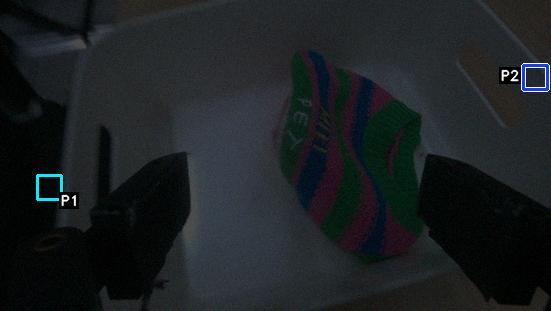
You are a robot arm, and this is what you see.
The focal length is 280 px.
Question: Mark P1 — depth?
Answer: about 24.2 centimetres

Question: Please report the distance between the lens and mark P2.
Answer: about 17.2 centimetres

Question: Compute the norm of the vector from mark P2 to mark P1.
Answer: about 36.9 centimetres

